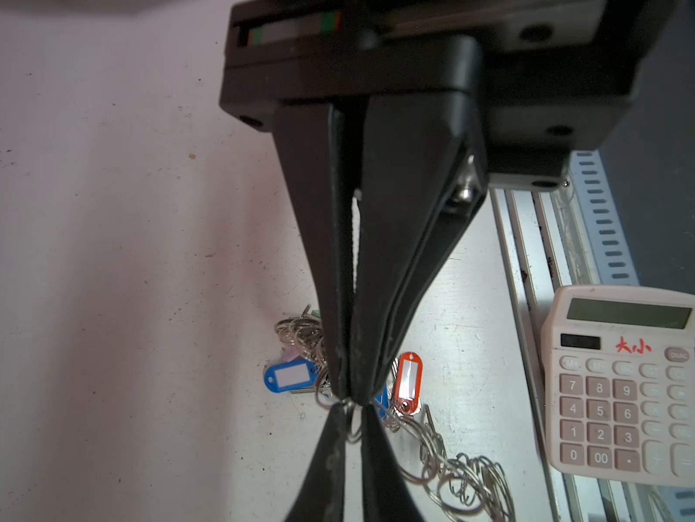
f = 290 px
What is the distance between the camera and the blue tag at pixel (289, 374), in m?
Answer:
0.260 metres.
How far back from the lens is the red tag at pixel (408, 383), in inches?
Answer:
10.1 inches.
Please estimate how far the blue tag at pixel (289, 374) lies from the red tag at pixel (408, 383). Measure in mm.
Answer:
105 millimetres.
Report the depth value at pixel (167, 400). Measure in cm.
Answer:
25.8 centimetres.
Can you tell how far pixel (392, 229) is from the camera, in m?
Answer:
0.067 metres.
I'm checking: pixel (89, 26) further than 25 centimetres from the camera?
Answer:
Yes.
